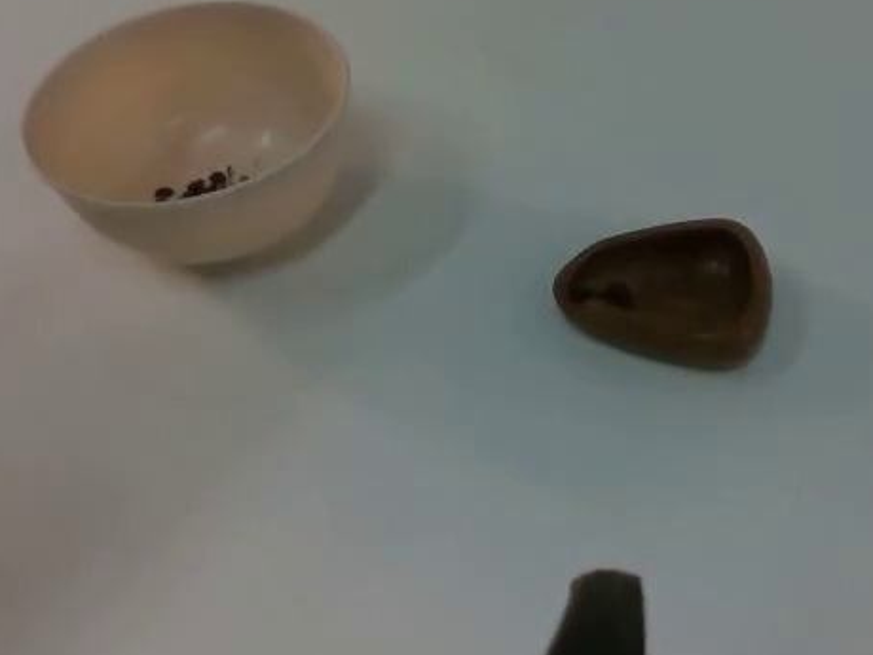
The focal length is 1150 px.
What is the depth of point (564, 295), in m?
0.51
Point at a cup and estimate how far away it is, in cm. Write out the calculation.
Position in the image: (667, 291)
Opposite edges: (553, 295), (771, 295)
Size in the image = 771 - 553 = 218 px
True size ≈ 9.5 cm
Distance = focal length × true size / size in the image = 1150 × 9.5 / 218 = 50.1 cm
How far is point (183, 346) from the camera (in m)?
0.52
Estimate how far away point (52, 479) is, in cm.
47.6
